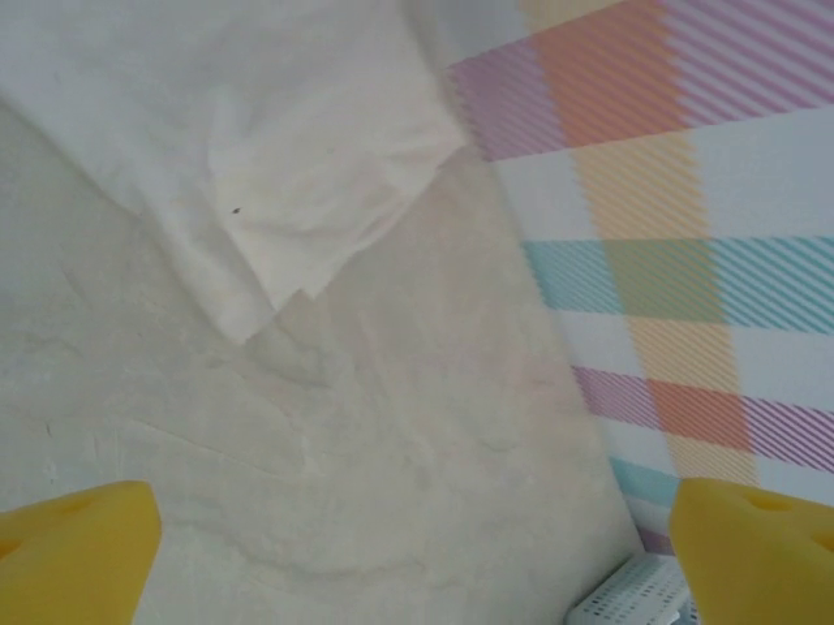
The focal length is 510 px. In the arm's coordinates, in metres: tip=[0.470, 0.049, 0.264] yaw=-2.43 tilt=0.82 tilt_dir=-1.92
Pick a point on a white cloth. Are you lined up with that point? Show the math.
White cloth: at (274, 130)
Where the gripper would land if lowered vertically: (97, 352)
Error right in the image ~ 0.088 m
Error up in the image ~ 0.122 m
Image right, in the arm's axes = (cos(yaw), sin(yaw)) = (cos(-2.43), sin(-2.43)) = (-0.757, -0.653)
Image up, in the arm's axes = (-sin(yaw), cos(yaw)) = (0.653, -0.757)
Move = error right * image right + error up * image up = 0.088 * (-0.757, -0.653) + 0.122 * (0.653, -0.757) = (0.013, -0.150) m
Goal = tip + move = (0.470, 0.049) + (0.013, -0.150) = (0.483, -0.101) m
Distance to move = sqrt(0.013**2 + (-0.150)**2) = 0.151 m
Lined up (within 0.02 m)? 0.151 >= 0.02, so no
